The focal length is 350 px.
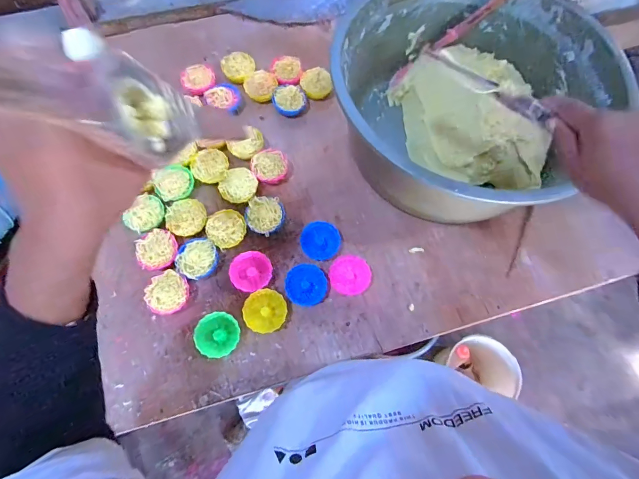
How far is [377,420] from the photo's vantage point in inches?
11.44

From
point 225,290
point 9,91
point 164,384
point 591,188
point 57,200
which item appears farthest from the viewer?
point 225,290

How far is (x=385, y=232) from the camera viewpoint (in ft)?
1.88

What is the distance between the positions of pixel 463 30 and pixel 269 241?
19.62 inches

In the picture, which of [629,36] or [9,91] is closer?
[9,91]

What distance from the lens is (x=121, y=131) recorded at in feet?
0.66

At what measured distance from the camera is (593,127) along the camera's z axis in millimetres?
285

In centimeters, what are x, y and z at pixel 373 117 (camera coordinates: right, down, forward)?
(10.3, -23.0, 65.9)

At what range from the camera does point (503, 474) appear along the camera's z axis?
0.23m

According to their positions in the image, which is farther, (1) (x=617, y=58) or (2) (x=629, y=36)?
(2) (x=629, y=36)

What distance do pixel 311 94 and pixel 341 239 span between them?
28.7 centimetres

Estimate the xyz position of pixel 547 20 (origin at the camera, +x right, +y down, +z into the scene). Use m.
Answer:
(0.362, -0.347, 0.554)

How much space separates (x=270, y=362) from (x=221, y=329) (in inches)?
3.24

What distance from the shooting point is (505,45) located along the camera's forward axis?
611mm

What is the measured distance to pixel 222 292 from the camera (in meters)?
0.53

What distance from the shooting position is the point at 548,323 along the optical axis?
1.28m

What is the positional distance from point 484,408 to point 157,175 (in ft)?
1.74

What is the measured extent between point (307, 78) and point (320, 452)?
596 millimetres

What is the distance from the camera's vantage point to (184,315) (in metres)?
0.52

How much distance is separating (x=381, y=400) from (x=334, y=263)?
9.90 inches

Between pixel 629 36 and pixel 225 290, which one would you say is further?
pixel 629 36

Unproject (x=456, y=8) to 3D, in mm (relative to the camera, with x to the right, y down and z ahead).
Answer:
(233, -394, 594)

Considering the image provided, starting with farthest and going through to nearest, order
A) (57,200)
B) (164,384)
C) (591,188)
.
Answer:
(164,384)
(591,188)
(57,200)
